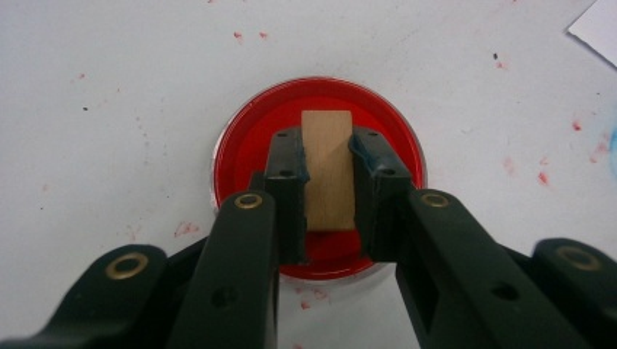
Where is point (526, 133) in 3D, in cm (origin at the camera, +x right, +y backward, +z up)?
(9.4, -13.5, 1.8)

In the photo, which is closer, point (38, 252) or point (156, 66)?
point (38, 252)

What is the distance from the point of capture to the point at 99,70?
0.142m

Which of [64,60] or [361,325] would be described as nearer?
[361,325]

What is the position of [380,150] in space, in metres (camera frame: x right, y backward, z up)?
(0.021, -0.094, 0.007)

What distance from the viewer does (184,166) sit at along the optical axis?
130 mm

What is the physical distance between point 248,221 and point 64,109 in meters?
0.120

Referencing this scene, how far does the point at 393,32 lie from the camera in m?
0.147

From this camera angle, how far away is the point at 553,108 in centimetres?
13.8

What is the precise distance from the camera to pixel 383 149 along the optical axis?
9.4cm

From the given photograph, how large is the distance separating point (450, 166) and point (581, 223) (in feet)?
0.182

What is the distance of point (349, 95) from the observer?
0.400 ft

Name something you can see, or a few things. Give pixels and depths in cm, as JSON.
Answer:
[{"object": "wooden stamp", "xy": [328, 146], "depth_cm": 10.4}]

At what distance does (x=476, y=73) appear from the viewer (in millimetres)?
142

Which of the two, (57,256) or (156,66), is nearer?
(57,256)

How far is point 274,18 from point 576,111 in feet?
0.466

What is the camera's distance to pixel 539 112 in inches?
5.40

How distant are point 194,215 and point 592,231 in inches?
6.24
